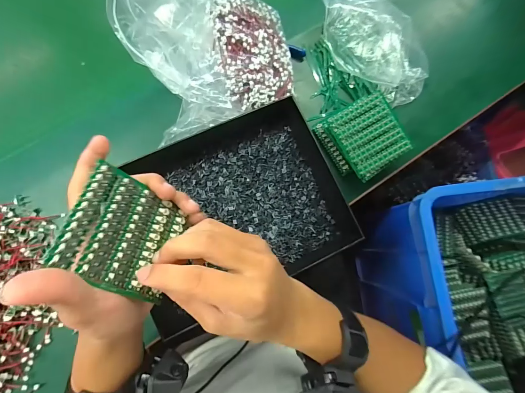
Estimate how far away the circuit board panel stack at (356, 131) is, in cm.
38.4
